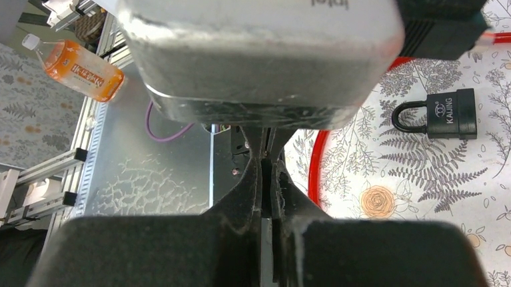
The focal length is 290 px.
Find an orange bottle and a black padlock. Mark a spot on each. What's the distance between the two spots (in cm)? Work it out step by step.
Orange bottle: pixel (78, 70), depth ≈ 64.1 cm
Black padlock: pixel (451, 114), depth ≈ 31.9 cm
Gap in the image plane ≈ 64.4 cm
Depth gap = 64.1 − 31.9 = 32.2 cm
Total distance = √(gap in the image plane² + depth gap²) = √(64.4² + 32.2²) = 72.0 cm
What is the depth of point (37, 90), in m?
1.854
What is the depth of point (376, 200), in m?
0.346
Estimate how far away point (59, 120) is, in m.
1.908
